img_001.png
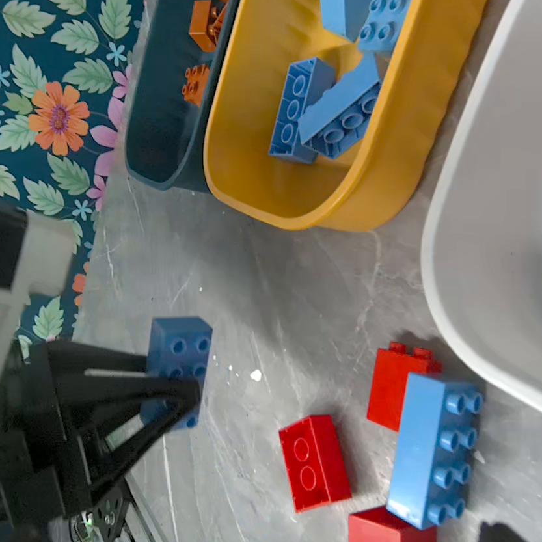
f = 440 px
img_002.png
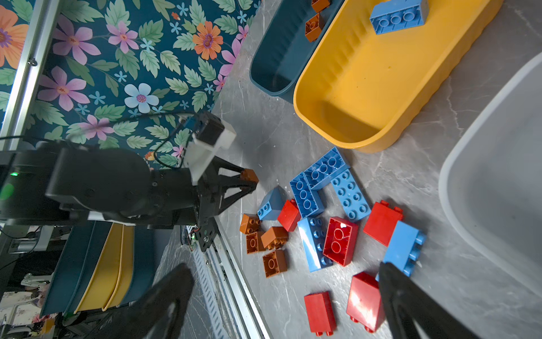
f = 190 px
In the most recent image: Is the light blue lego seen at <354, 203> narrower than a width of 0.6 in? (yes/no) no
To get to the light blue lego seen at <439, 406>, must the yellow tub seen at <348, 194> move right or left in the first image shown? right
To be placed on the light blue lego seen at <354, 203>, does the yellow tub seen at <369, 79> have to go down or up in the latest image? down
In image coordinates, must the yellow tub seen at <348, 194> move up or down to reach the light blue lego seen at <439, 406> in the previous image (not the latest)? down
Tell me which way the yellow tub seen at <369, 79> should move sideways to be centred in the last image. left
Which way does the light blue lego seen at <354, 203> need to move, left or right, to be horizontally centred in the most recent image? left
